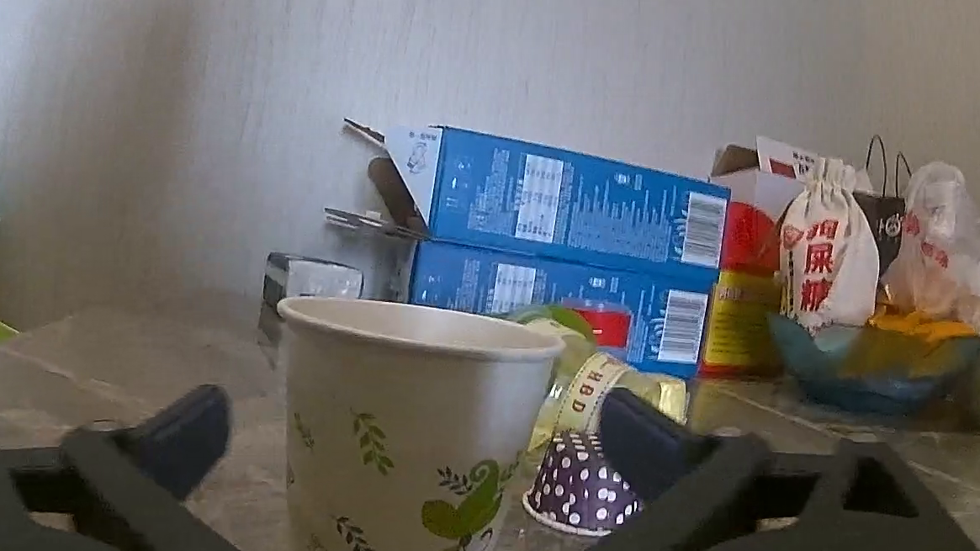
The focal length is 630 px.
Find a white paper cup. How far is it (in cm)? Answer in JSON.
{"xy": [410, 406], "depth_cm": 12.6}
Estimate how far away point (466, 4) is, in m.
0.858
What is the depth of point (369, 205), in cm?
84.2
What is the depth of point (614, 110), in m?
0.892
